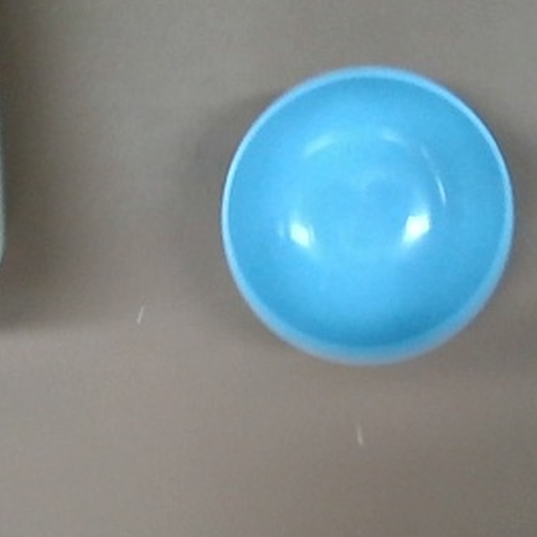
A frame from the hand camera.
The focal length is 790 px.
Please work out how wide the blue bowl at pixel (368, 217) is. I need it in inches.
5.4 inches
